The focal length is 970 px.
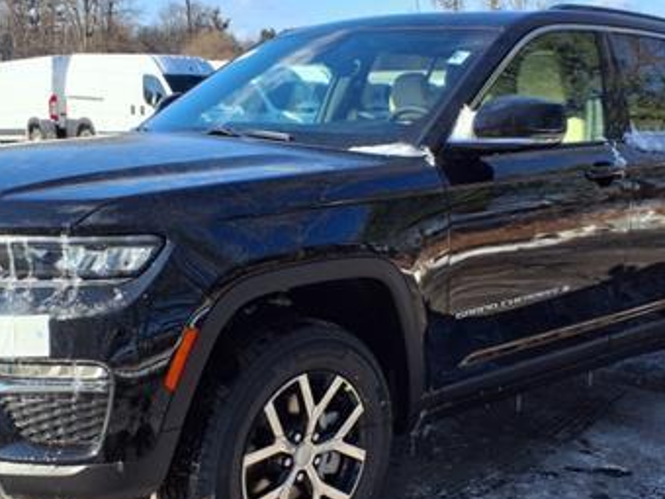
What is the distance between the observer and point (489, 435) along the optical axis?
4.39 metres

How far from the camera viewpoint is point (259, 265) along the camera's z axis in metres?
2.71

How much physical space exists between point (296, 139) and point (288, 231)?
0.81 meters

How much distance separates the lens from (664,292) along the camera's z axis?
14.4ft

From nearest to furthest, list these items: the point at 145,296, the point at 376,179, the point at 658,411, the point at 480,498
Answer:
the point at 145,296 < the point at 376,179 < the point at 480,498 < the point at 658,411

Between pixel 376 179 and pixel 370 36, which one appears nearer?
pixel 376 179

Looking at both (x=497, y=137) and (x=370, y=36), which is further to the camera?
(x=370, y=36)

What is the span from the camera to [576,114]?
3.97 meters

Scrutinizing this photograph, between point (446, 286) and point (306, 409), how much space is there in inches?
26.9

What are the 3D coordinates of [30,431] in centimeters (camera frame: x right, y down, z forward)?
(-79, 47, 249)

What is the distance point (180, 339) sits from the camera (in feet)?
8.32

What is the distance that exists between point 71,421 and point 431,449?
6.89ft

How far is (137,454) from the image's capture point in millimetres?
2506

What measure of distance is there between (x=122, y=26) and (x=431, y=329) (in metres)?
70.9

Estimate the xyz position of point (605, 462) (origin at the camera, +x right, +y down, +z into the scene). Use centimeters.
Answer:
(116, 91, 409)

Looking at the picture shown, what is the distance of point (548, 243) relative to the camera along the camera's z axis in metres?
3.68

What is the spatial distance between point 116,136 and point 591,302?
2018 mm

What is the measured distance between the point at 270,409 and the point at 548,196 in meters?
1.46

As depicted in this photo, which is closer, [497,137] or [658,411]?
[497,137]

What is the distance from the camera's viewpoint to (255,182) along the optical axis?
9.15 feet

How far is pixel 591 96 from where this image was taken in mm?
4099

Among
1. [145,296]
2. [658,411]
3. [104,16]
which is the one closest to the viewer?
[145,296]

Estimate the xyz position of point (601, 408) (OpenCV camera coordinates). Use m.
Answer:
(1.36, 0.80, 4.86)
